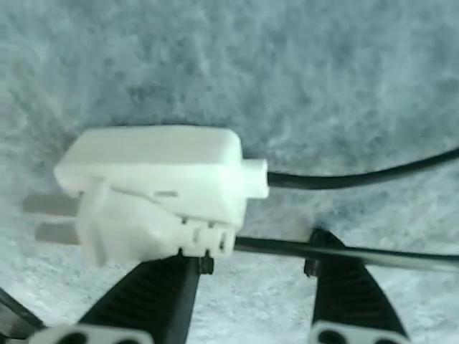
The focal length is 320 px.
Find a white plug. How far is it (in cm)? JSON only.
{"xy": [163, 190], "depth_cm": 9.9}
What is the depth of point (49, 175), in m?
0.12
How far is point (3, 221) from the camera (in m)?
0.14
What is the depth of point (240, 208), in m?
0.11
